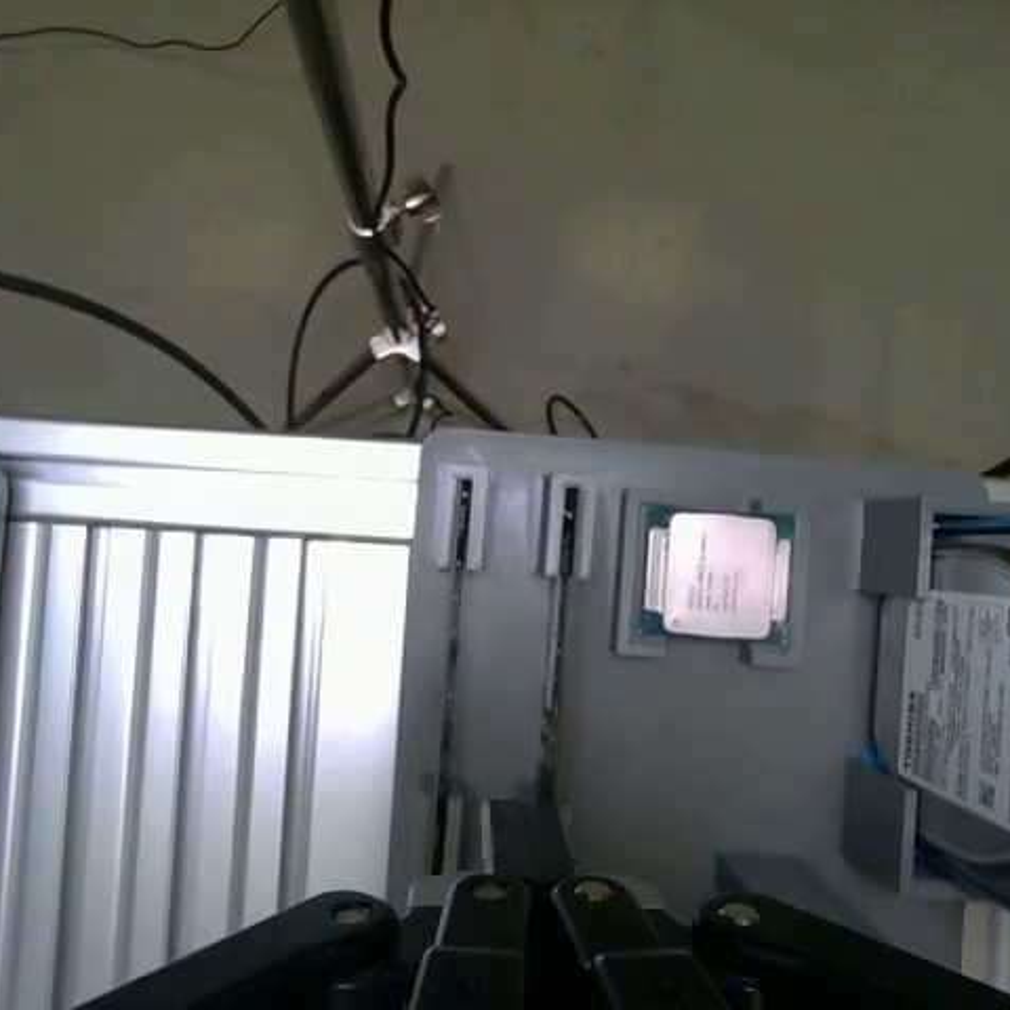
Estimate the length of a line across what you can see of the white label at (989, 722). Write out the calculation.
True span ≈ 6.1 cm
Edges: (984, 817), (996, 598)
Apparent span = √((996 - 984)² + (817 - 598)²) = 219 px
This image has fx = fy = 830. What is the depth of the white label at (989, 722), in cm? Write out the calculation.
Depth = focal length · true span / apparent span = 830 · 6.1 / 219 = 23.1 cm
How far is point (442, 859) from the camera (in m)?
0.273
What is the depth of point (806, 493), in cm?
29.8
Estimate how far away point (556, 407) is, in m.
1.161
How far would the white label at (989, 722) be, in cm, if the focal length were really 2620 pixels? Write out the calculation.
Depth = focal length · true span / apparent span = 2620 · 6.1 / 219 = 73.0 cm
